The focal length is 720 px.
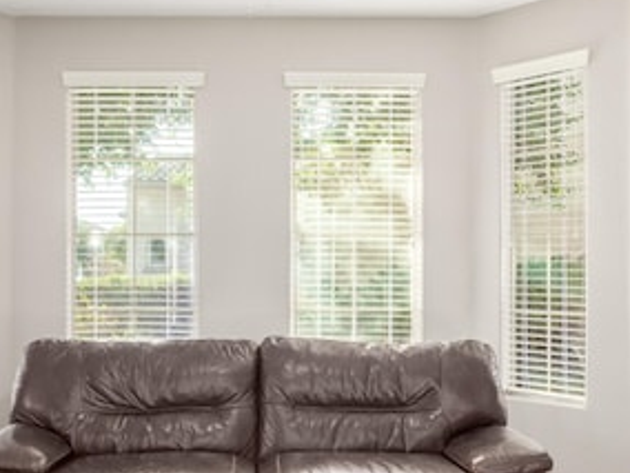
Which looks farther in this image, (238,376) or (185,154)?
(185,154)

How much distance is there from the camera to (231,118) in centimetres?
429

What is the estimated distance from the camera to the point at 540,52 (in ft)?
13.7

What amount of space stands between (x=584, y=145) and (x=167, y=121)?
2340 mm

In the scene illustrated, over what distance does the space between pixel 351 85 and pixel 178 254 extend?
4.74 feet

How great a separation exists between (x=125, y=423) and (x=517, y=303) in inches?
90.3

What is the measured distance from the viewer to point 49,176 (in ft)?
13.7

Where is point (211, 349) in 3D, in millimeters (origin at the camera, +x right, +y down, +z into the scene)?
(-532, 576, 3583)

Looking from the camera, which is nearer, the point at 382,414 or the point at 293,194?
the point at 382,414

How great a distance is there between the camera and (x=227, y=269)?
4256 mm

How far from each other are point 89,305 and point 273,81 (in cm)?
174

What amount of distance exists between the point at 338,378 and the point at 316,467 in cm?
58

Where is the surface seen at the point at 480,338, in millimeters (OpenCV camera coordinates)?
(958, 607, 4326)

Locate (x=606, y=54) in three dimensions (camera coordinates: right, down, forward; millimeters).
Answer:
(1501, -943, 3946)

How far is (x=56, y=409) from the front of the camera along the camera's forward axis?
330 centimetres

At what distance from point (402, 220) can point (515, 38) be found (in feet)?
3.97

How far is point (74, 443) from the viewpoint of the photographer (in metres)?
3.24

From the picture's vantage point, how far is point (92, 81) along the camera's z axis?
4200 millimetres

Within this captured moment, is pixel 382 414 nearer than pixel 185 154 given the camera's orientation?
Yes

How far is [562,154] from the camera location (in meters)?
4.09

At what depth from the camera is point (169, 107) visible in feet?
14.0
